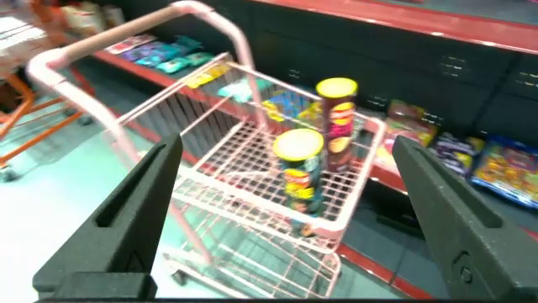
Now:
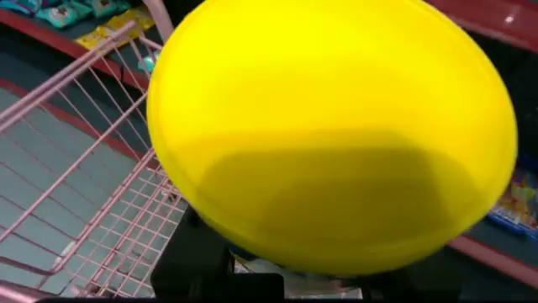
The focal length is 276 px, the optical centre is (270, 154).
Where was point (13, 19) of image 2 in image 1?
[142, 70]
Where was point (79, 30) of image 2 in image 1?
[181, 74]
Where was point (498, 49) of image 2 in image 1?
[490, 61]
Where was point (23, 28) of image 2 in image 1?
[147, 75]
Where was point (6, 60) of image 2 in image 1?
[123, 105]
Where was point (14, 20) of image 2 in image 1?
[142, 71]
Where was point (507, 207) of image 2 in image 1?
[519, 188]
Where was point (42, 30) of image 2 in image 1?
[158, 75]
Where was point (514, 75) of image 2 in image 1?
[510, 80]
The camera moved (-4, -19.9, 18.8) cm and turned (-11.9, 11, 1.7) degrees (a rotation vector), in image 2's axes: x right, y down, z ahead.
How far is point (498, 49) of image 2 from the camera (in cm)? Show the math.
Same point in image 1: (490, 61)
Lens distortion: small
Without the rotation = (490, 61) rotated by (11.9, -11, -1.7) degrees = (426, 2)
Disparity in x = 426 - 498 = -72 px
Pixels from centre = 426 - 270 = 156 px
Depth = (focal length * move right - pixels from centre * move ahead) / disparity = (276 * (-4) - 156 * 18.8) / (-72) = (-1104 - 2932.8) / (-72) = -4036.8 / (-72) = 56.1 cm
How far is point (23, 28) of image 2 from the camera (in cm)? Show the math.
Same point in image 1: (147, 75)
Lens distortion: small
Without the rotation = (147, 75) rotated by (11.9, -11, -1.7) degrees = (57, -1)
Disparity in x = 57 - 23 = 34 px
Pixels from centre = 57 - 270 = -213 px
Depth = (focal length * move right - pixels from centre * move ahead) / disparity = (276 * (-4) - (-213) * 18.8) / 34 = (-1104 - (-4004.4)) / 34 = 2900.4 / 34 = 85.3 cm
